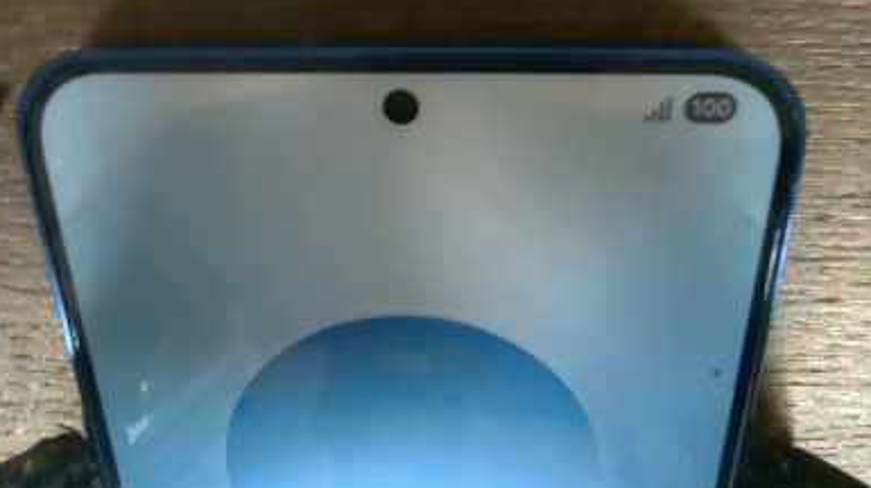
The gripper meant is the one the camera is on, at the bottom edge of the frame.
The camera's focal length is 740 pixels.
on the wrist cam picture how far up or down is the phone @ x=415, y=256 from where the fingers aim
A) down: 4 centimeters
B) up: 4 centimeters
B
